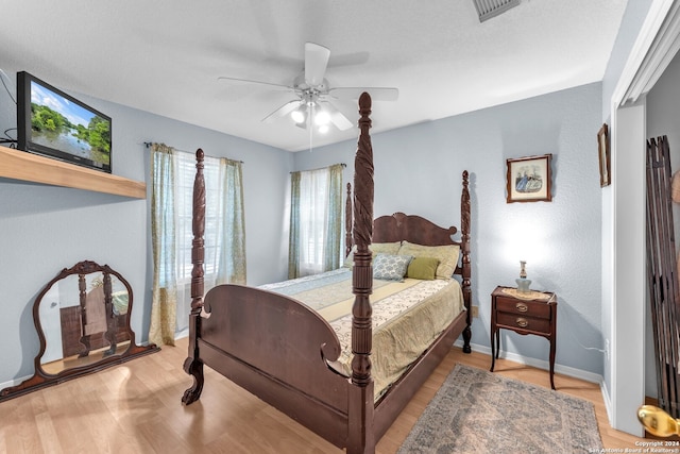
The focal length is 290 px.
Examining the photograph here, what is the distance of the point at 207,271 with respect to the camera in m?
3.68

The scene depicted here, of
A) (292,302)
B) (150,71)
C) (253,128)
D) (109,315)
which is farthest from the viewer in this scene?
(253,128)

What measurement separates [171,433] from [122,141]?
2719 mm

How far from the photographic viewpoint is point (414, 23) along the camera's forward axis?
178 cm

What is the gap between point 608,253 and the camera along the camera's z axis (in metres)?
2.19

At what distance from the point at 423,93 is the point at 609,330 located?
2.39 metres

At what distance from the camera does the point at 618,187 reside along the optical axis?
1.82m

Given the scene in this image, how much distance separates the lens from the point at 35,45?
78.2 inches

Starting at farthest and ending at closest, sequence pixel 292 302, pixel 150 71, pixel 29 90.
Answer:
pixel 150 71, pixel 29 90, pixel 292 302

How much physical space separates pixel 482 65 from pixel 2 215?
3.95m

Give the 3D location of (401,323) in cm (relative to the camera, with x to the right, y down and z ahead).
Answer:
(39, 61, 186)

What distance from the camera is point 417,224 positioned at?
11.5 feet

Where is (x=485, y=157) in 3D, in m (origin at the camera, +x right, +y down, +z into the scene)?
(1.51, -0.72, 3.05)

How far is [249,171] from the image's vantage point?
4.15 meters

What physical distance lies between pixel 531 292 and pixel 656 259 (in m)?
0.86

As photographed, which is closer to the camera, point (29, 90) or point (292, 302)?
point (292, 302)

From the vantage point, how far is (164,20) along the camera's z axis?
176 cm

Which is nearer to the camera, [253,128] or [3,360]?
[3,360]

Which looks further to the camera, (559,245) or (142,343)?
(142,343)

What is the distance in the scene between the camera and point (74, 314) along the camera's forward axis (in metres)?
2.69

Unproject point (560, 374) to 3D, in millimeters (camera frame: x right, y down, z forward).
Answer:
(1981, 1327, 2631)

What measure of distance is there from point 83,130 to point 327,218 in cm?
274

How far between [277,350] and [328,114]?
5.90 ft
